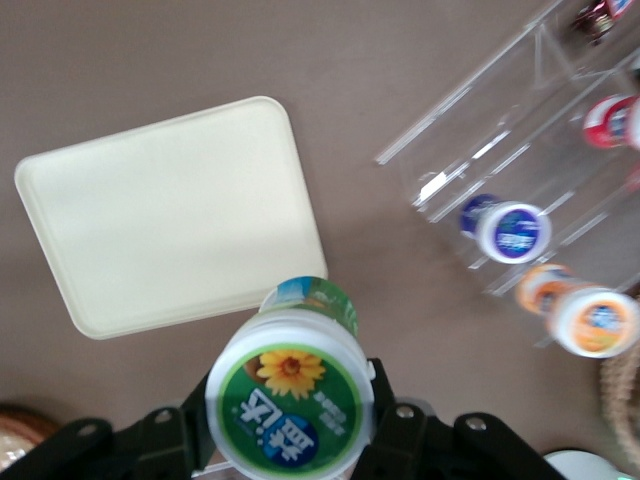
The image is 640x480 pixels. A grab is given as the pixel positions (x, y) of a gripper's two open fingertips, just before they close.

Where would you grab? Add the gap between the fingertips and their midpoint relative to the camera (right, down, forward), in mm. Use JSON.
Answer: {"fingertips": [[481, 262], [524, 191]], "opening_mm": 76, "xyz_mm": [169, -12, 364]}

